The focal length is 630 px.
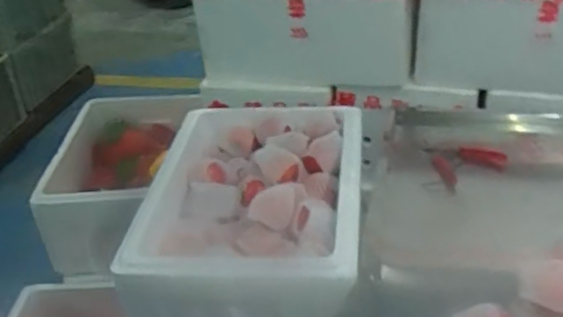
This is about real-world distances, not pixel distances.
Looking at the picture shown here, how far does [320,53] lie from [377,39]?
5.31 inches

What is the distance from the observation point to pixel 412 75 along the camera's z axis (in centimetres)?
145.5

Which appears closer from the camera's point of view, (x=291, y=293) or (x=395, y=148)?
(x=291, y=293)

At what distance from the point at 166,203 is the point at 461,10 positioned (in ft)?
2.467

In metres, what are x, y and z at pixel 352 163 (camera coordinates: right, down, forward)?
(0.123, 0.010, 1.083)

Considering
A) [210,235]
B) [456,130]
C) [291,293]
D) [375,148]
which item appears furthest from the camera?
[375,148]

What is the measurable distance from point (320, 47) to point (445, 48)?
10.98 inches

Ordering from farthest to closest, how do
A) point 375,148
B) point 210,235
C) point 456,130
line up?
point 375,148 > point 456,130 > point 210,235

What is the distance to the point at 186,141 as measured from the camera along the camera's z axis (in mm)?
1261

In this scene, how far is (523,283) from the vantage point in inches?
32.02

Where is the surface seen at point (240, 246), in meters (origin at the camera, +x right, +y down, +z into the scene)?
(-0.066, 0.144, 1.028)

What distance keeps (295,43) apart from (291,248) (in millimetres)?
641

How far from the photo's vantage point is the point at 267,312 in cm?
85.3

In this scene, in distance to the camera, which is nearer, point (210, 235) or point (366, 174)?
point (210, 235)

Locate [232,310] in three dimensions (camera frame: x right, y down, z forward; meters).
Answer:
(-0.066, 0.209, 0.863)

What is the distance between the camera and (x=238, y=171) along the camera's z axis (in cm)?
115.0

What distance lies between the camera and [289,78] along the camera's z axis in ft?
5.024

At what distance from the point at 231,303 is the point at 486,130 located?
0.696 meters

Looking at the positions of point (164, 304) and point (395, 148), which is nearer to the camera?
point (164, 304)

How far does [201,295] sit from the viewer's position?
0.867 meters

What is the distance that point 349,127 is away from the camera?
3.762 feet

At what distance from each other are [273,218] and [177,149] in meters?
0.307

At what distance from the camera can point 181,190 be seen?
1140 millimetres
